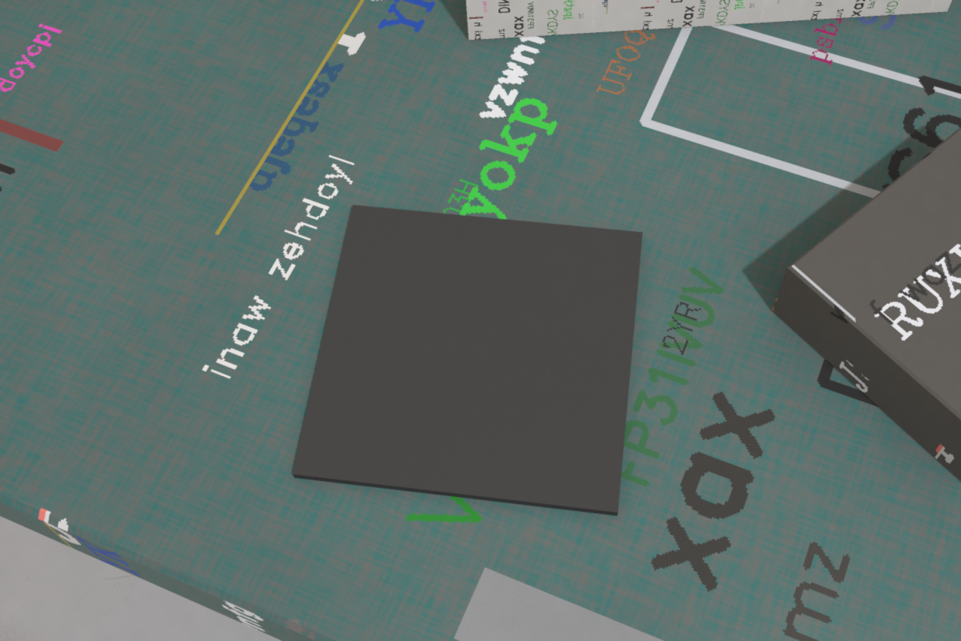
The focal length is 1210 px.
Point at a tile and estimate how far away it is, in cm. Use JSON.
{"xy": [476, 360], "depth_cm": 36.9}
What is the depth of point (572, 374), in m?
0.37
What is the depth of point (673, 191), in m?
0.40
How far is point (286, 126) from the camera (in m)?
0.42
